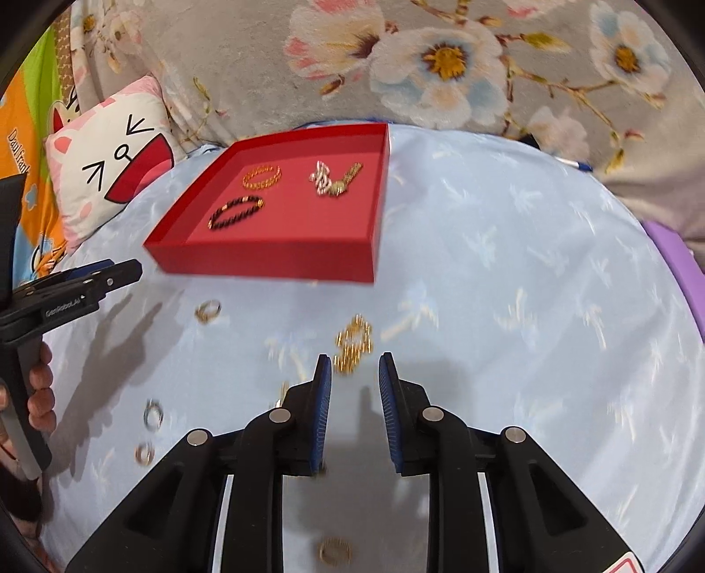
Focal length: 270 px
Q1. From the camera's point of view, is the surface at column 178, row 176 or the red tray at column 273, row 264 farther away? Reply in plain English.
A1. I'd go with the surface at column 178, row 176.

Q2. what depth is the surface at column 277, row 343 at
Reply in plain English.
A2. 0.192 meters or so.

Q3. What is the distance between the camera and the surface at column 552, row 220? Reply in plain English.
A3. Around 0.245 meters.

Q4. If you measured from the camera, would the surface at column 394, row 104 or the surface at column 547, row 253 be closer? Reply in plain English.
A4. That's the surface at column 547, row 253.

